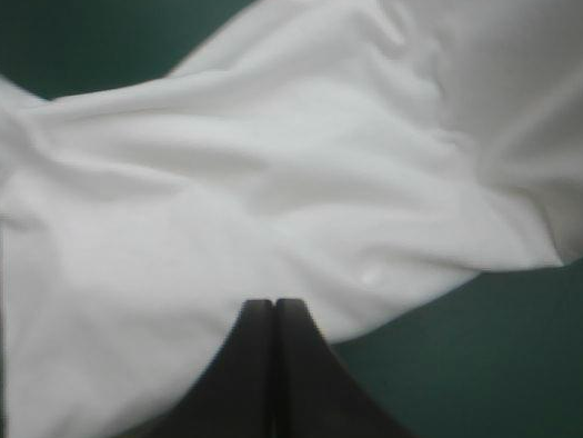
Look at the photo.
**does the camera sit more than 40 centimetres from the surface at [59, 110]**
Nope.

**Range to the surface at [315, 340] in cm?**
The surface at [315, 340] has a depth from the camera of 9.7 centimetres.

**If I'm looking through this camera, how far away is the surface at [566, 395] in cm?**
In this image, the depth of the surface at [566, 395] is roughly 29.6 centimetres.

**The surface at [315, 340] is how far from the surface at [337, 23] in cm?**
The direct distance between the surface at [337, 23] and the surface at [315, 340] works out to 22.6 centimetres.

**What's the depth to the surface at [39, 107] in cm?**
Measured from the camera, the surface at [39, 107] is 27.9 centimetres away.

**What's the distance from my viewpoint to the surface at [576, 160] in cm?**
The distance from the camera to the surface at [576, 160] is 28.4 centimetres.

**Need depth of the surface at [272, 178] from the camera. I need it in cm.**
The scene depth at the surface at [272, 178] is 29.2 centimetres.

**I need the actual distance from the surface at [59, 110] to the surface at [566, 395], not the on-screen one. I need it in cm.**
The straight-line distance between the surface at [59, 110] and the surface at [566, 395] is 30.0 centimetres.

